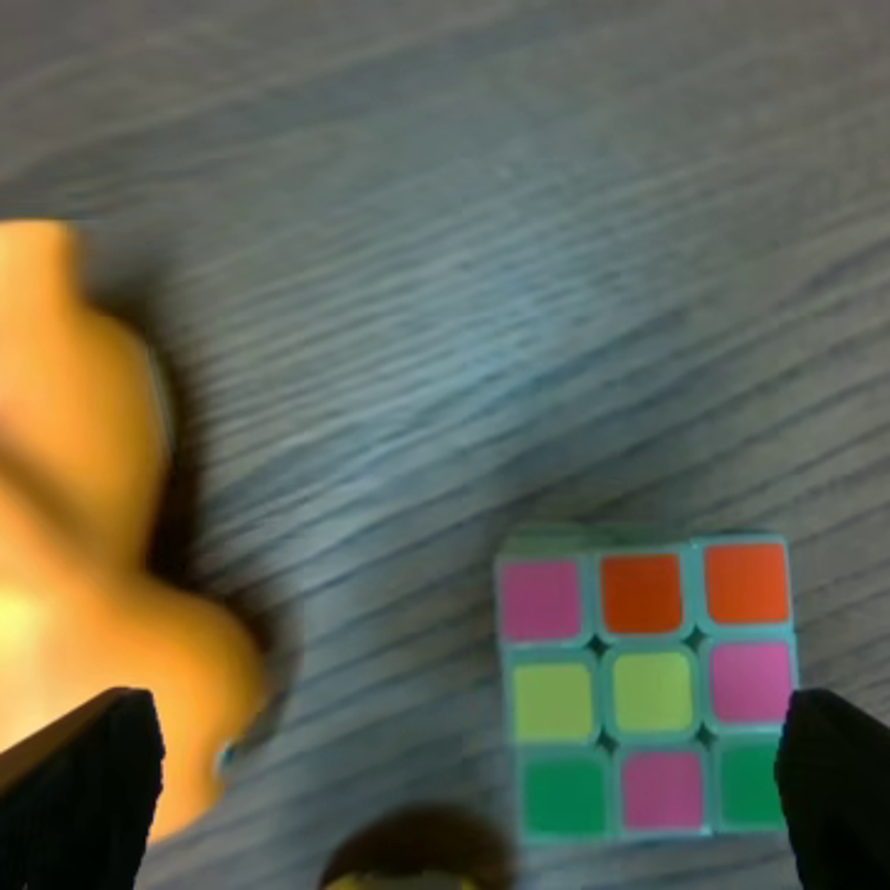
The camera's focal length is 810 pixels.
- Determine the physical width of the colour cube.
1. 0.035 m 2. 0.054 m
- 2
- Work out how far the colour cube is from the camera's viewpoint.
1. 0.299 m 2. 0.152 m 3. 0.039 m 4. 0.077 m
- 2
